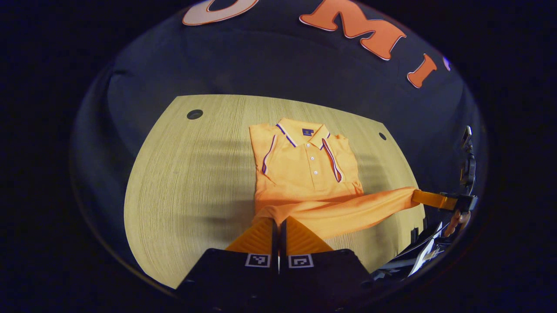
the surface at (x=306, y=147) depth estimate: 41.3 cm.
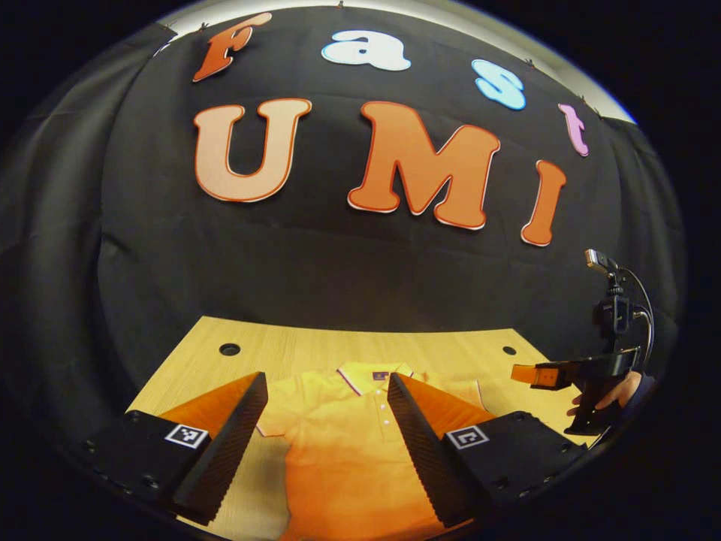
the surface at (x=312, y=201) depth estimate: 57.1 cm.
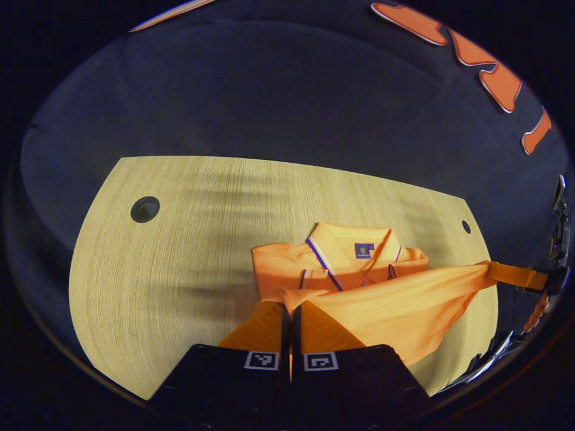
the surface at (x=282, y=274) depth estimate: 26.9 cm.
